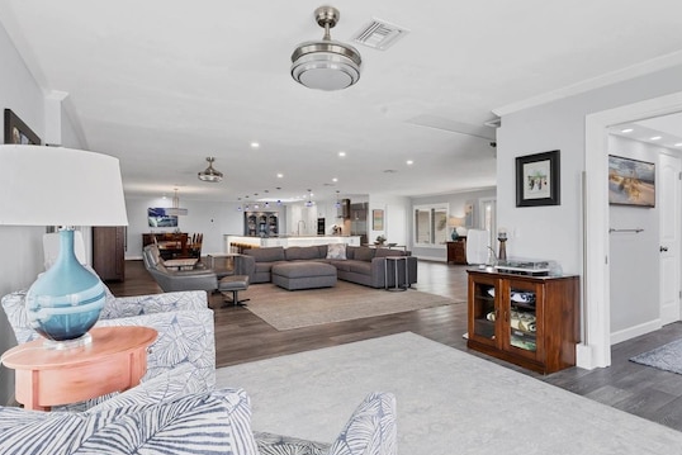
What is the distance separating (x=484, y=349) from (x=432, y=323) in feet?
3.66

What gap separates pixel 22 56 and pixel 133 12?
1.19 meters

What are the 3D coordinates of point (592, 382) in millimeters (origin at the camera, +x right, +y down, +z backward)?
(1909, 1172, -2787)

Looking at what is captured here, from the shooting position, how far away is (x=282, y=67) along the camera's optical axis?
2918 millimetres

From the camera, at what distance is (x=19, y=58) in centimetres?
275

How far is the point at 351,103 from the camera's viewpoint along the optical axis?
147 inches

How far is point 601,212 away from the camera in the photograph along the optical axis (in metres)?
3.05

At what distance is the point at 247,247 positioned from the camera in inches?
402

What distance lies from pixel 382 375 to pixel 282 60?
98.1 inches

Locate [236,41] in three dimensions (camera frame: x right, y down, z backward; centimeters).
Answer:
(-66, -119, -252)

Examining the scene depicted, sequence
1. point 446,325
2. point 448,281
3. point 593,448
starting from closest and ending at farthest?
point 593,448 < point 446,325 < point 448,281

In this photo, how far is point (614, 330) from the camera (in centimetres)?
364

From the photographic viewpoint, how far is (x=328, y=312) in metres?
5.28

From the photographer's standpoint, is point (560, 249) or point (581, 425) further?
point (560, 249)

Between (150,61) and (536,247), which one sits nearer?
(150,61)

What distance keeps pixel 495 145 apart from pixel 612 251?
83.7 inches

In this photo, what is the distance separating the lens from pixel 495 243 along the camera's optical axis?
977 cm

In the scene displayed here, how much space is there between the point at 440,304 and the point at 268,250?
4.28 metres

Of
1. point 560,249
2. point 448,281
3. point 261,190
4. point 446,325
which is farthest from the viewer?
point 261,190

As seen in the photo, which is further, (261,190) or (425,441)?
(261,190)

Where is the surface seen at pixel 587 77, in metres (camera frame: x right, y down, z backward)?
(1.96, -1.19, -2.99)

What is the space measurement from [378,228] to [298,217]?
5.32 m

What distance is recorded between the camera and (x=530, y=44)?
2492 mm
